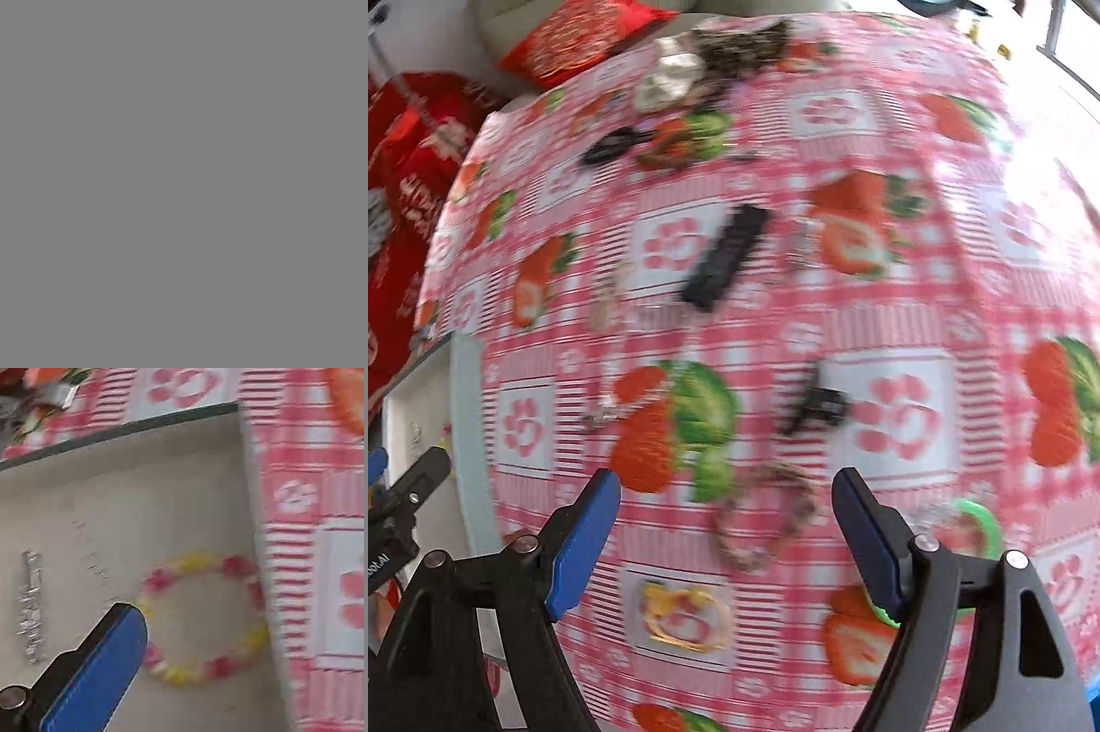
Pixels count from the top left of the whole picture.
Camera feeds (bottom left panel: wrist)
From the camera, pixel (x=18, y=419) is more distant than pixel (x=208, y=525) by 10.1 cm.
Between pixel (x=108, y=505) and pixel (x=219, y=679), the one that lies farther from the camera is pixel (x=108, y=505).
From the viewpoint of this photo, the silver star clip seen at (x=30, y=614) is 24.2 cm away.
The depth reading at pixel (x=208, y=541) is 21.4 cm.
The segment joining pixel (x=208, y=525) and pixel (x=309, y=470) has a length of 5.9 cm.
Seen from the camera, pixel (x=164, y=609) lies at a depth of 21.4 cm.
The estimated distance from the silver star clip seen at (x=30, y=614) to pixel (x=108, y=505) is 8.0 cm.
